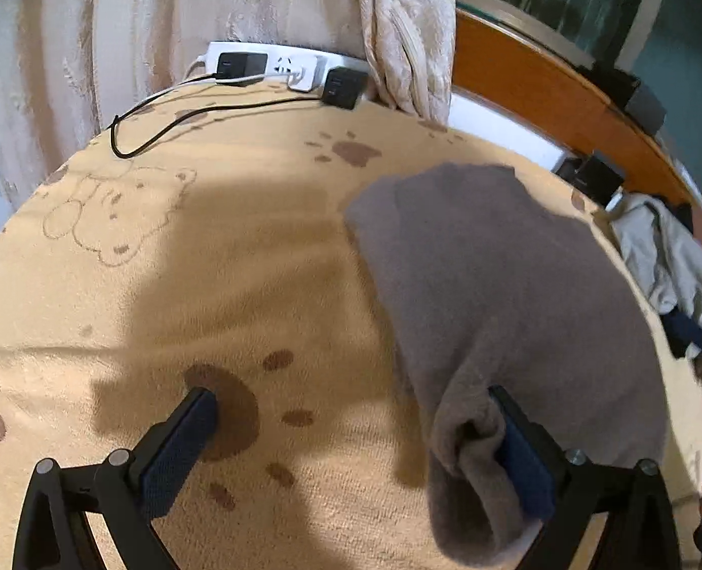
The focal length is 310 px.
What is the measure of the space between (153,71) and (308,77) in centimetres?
23.3

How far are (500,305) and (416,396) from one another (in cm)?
5.5

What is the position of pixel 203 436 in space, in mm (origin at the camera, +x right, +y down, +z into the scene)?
(-52, 53, 91)

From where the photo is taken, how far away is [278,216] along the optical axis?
177mm

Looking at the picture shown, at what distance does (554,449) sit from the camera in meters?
0.063

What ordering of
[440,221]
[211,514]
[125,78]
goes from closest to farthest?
[211,514] → [440,221] → [125,78]

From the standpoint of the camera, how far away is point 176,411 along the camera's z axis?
0.278 feet

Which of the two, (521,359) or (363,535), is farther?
(521,359)

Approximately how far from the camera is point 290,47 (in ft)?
1.004

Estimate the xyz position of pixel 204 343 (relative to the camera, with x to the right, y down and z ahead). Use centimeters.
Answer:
(-6.3, 2.4, 12.0)

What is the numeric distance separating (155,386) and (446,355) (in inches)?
4.62

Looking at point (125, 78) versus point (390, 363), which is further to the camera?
point (125, 78)

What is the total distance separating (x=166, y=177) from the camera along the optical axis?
178mm

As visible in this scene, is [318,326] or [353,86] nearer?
[318,326]

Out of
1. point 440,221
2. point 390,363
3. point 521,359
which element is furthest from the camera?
point 440,221

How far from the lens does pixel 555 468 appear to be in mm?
55

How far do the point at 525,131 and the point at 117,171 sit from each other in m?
0.474

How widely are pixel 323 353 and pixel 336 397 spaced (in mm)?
20

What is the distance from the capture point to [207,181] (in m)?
0.184

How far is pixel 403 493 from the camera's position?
3.97 inches

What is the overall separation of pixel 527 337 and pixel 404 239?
0.075 metres

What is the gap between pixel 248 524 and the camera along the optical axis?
0.082 meters

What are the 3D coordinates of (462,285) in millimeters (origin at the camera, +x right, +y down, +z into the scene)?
(50, 0, 133)
